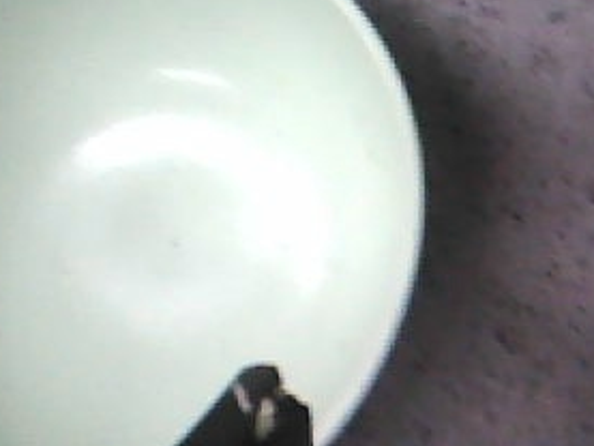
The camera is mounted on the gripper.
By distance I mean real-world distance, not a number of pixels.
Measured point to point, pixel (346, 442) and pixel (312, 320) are 1 inch apart.
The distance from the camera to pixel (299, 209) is 10 inches.
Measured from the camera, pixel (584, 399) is 9 inches away.
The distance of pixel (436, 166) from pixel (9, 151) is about 4 inches.
